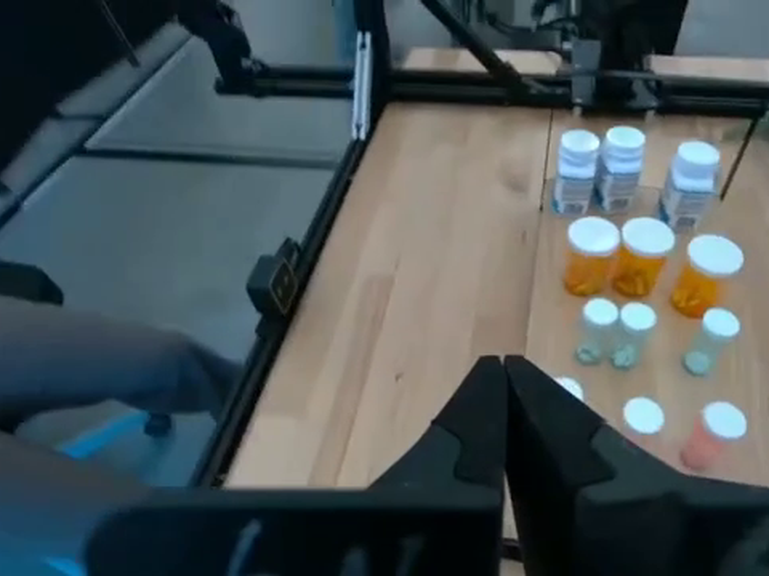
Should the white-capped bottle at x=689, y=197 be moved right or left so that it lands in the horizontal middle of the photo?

Left

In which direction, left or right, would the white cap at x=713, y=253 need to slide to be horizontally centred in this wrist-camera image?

Left

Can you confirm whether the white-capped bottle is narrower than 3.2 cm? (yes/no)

No

